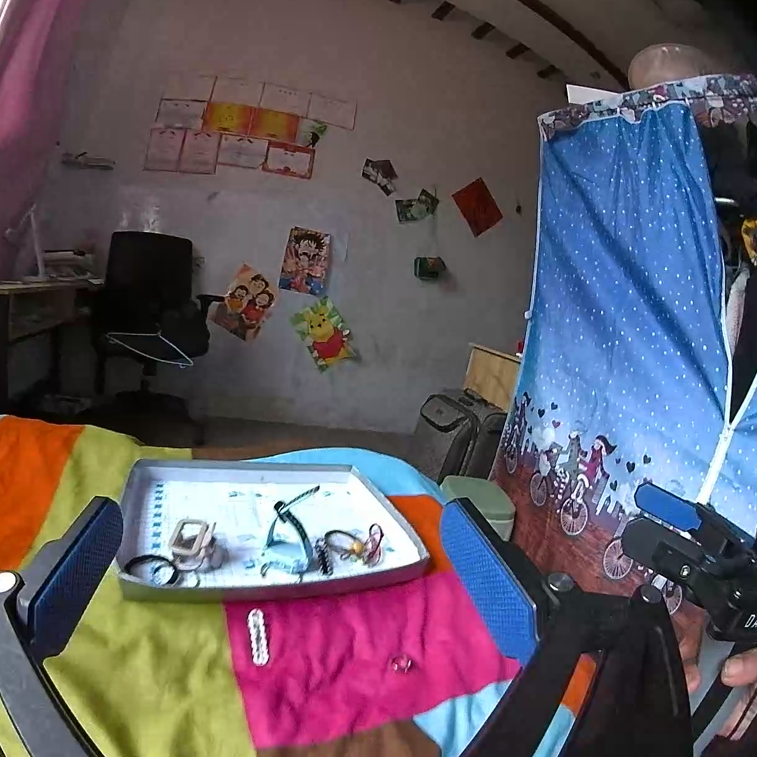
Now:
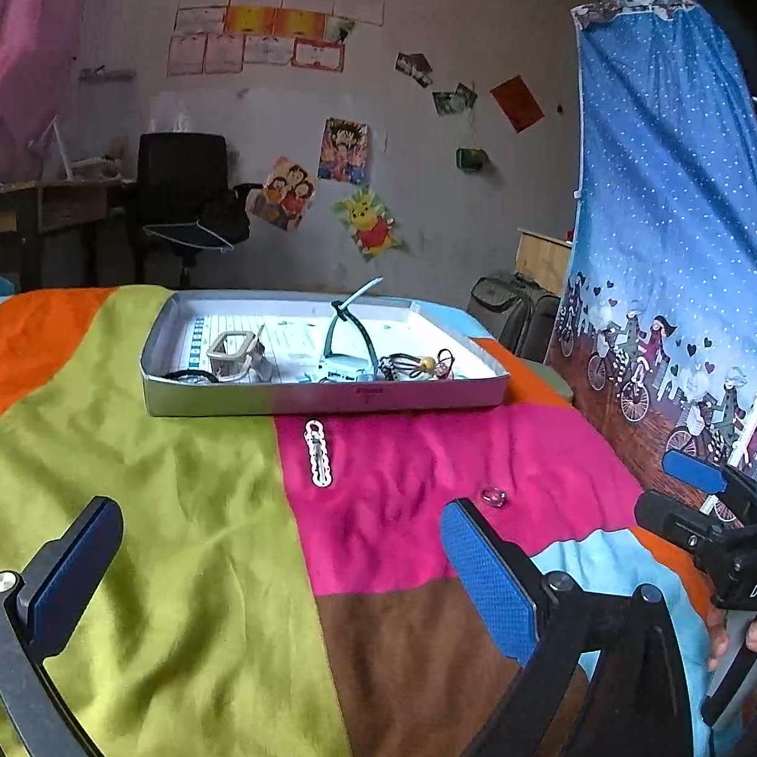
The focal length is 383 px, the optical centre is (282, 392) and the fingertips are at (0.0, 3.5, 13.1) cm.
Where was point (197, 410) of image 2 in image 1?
[161, 598]
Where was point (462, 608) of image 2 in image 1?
[361, 754]
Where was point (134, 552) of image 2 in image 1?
[125, 714]
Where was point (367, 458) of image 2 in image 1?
[298, 640]
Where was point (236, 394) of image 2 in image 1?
[192, 592]
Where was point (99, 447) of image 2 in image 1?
[87, 632]
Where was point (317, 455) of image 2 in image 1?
[257, 639]
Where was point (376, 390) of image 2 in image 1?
[306, 587]
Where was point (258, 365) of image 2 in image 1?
[211, 555]
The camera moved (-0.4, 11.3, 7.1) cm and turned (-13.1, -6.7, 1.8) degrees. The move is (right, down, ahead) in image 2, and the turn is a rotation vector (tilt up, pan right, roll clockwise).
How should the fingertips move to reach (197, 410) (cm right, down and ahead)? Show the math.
Same point in image 1: (161, 598)
Lens distortion: too large to triangulate
Estimated depth ≈ 30.0 cm
Right of the camera = (x - centre x) × depth / focal length = (197 - 282) × 30.0 / 383 = -6.7 cm
Down from the camera = (y - centre y) × depth / focal length = (410 - 392) × 30.0 / 383 = 1.4 cm
Offset = (right, down, depth) - fingertips = (-6.7, 1.4, 30.0) - (0.0, 3.5, 13.1) = (-6.7, -2.1, 16.9) cm
Between the fingers? no
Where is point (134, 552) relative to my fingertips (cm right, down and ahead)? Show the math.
Same point in image 1: (125, 714)
Lens distortion: too large to triangulate
Estimated depth ≈ 19.1 cm
Right of the camera ≈ -8.4 cm
Down from the camera ≈ 9.1 cm
Offset = (right, down, depth) - fingertips = (-8.4, 9.1, 19.1) - (0.0, 3.5, 13.1) = (-8.4, 5.6, 6.0) cm
Between the fingers? no
